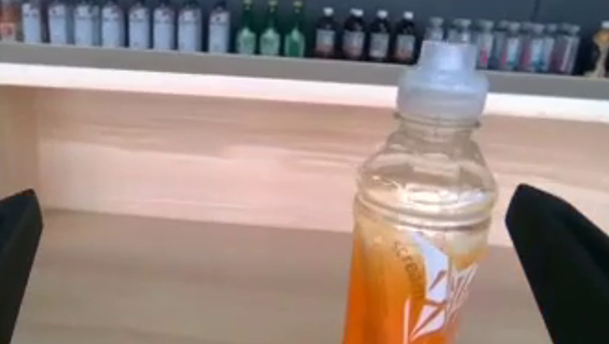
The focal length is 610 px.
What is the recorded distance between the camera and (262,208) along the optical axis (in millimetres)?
573

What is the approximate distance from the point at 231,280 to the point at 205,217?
128mm

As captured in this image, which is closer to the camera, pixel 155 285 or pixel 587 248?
pixel 587 248

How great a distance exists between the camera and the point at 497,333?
0.434m

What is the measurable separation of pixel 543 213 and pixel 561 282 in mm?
16

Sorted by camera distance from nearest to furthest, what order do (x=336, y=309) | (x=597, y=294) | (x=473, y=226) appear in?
(x=597, y=294)
(x=473, y=226)
(x=336, y=309)

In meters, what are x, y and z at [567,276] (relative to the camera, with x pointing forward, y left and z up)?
(0.111, -0.046, -0.019)

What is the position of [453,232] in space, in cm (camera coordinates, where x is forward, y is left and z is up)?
(29.0, -6.8, -2.9)

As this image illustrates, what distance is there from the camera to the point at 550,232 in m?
0.118

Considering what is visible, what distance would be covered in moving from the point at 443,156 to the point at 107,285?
26.9 cm

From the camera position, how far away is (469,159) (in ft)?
0.986

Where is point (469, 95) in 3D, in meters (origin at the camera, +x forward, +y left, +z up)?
(0.294, -0.075, 0.034)

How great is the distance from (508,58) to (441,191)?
1.706 meters

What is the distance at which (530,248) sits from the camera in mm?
125

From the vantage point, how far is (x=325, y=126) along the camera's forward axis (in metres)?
0.543

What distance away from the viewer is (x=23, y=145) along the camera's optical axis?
54.1 cm

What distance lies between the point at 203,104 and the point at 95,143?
11.3cm

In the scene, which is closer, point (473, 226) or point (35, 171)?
point (473, 226)

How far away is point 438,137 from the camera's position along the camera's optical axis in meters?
0.298

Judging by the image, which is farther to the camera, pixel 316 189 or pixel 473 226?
pixel 316 189

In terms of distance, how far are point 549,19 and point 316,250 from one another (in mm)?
1765

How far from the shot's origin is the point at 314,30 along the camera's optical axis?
6.608 ft

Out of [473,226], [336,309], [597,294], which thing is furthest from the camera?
[336,309]
